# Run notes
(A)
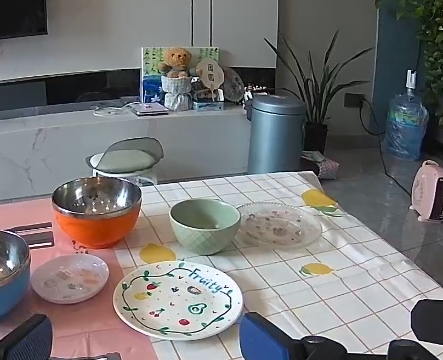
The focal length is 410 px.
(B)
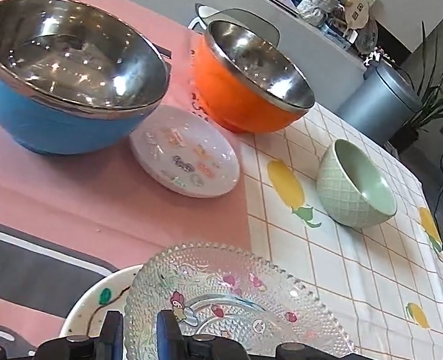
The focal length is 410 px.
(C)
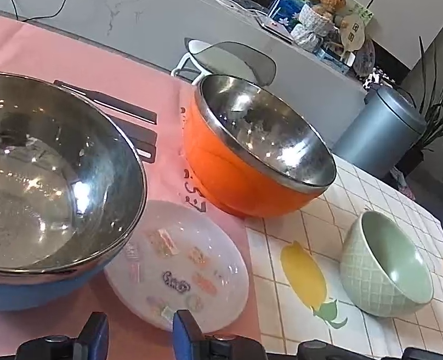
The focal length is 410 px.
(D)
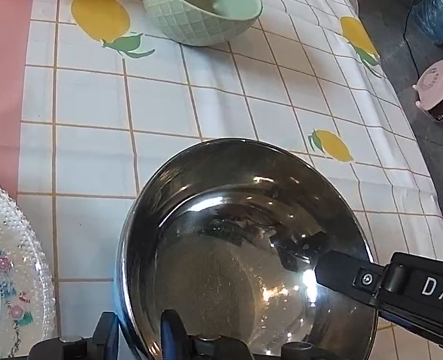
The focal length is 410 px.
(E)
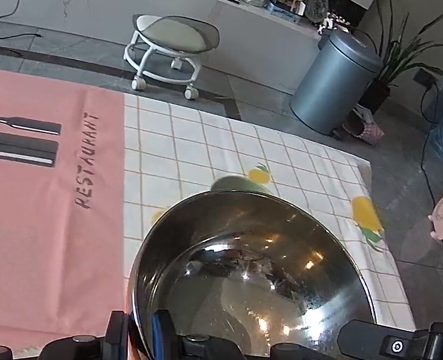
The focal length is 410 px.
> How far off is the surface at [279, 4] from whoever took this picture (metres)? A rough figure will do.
Maybe 1.6 metres.
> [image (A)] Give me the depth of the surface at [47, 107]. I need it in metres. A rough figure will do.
Close to 1.7 metres.
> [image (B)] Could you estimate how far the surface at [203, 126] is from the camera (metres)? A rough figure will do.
About 0.3 metres from the camera.
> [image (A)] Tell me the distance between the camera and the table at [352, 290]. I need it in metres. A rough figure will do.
Looks like 0.5 metres.
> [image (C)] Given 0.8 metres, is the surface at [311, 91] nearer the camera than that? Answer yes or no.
no
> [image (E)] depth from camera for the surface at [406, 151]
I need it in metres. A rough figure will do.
1.9 metres from the camera.
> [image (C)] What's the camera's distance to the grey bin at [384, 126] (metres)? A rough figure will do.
Somewhere near 1.4 metres.
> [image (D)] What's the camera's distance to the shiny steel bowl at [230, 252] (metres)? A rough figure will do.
Close to 0.2 metres.
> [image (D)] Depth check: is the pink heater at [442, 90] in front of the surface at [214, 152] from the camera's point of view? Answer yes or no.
no
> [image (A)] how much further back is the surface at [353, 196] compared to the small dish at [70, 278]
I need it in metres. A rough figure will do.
It's 1.3 metres deeper.
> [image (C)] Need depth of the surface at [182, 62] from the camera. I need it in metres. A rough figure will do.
Roughly 1.3 metres from the viewpoint.
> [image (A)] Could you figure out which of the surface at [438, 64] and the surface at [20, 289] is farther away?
The more distant is the surface at [438, 64].
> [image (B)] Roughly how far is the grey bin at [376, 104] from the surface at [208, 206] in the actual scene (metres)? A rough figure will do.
1.4 metres
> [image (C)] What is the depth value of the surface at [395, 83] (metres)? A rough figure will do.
The surface at [395, 83] sits about 1.6 metres away.
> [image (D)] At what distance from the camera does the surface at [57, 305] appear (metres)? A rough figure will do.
Estimated at 0.2 metres.
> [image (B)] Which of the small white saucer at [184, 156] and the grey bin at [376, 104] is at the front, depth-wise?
It's the small white saucer.
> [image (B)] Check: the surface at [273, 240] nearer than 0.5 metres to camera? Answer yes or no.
yes
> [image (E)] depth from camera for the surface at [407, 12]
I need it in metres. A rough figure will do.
1.8 metres from the camera.
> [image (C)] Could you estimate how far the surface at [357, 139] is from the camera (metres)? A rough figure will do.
Estimated at 1.5 metres.
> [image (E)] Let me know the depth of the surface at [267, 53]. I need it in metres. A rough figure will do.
1.6 metres from the camera.
